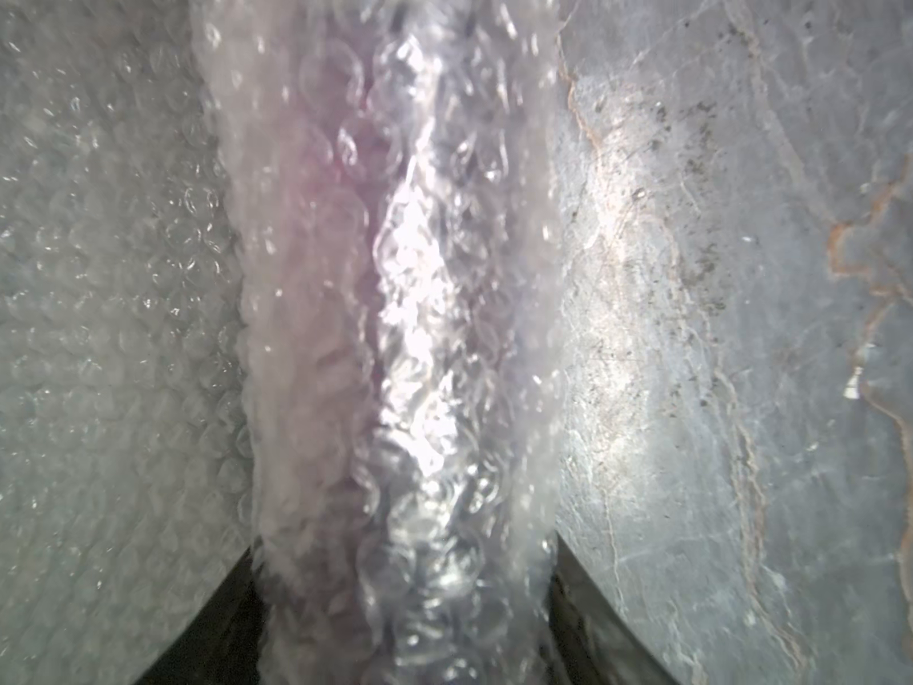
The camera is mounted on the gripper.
gap between jaw tips and the bubble wrap seen at (67, 297)? Tell me briefly.
=> The gap is 125 mm.
